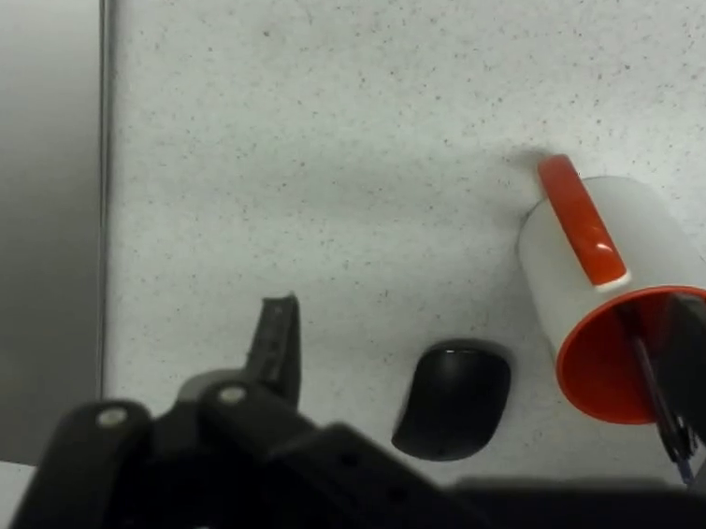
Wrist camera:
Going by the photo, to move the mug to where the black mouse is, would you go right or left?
Left.
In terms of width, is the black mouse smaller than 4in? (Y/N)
Y.
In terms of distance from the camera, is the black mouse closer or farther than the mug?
Farther.
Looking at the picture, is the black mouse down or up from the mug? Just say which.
Down.
